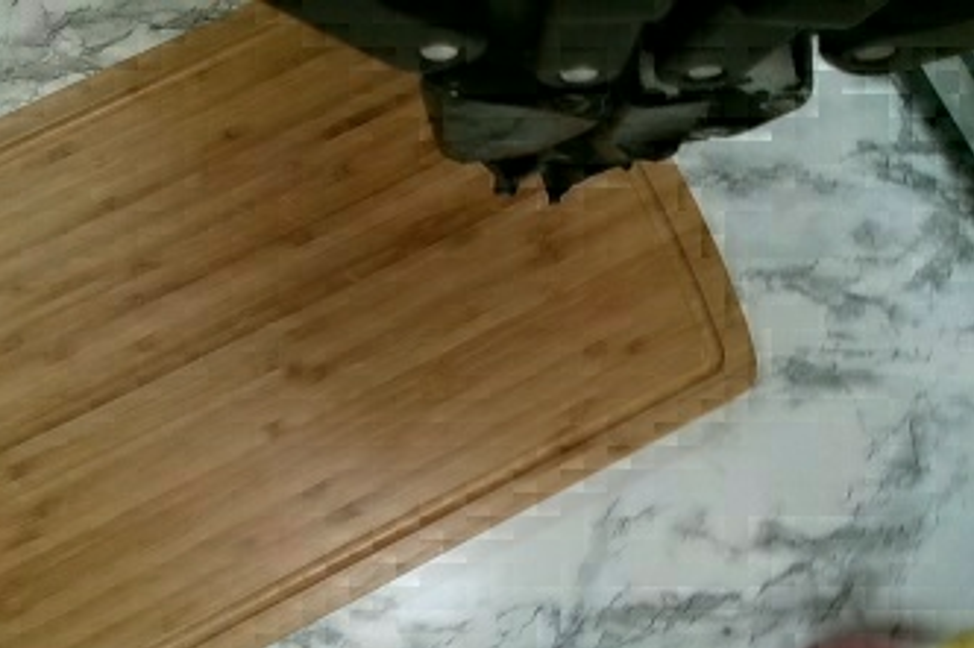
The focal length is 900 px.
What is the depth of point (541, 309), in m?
0.446
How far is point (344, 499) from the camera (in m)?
0.428
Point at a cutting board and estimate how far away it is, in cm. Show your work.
Pixel: (224, 359)
Edges: (142, 57), (386, 581)
Size in the image = sqrt((386 - 142)**2 + (581 - 57)**2) = 578 px
True size ~ 29.3 cm
Depth = focal length * true size / size in the image = 900 * 29.3 / 578 = 45.6 cm
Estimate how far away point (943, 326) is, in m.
0.467
